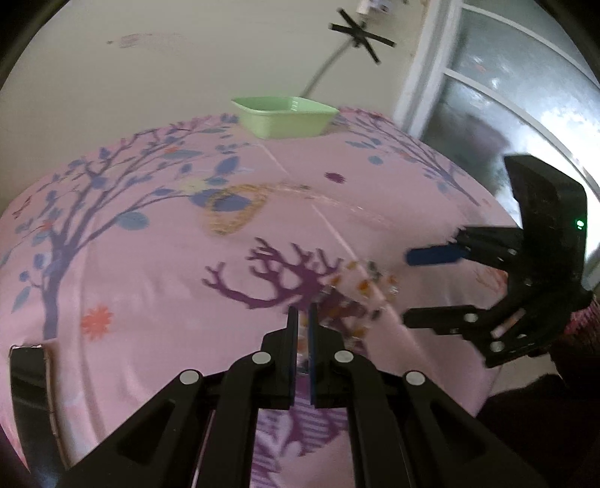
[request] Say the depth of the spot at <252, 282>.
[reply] Somewhere near 17.0 centimeters.
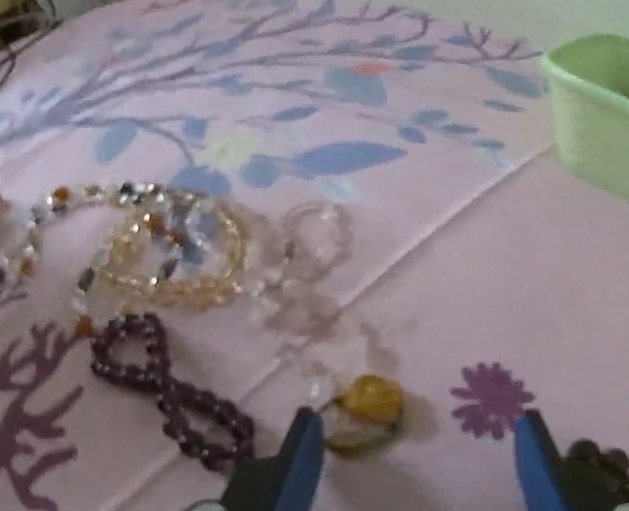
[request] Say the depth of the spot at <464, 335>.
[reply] Somewhere near 15.2 centimeters.
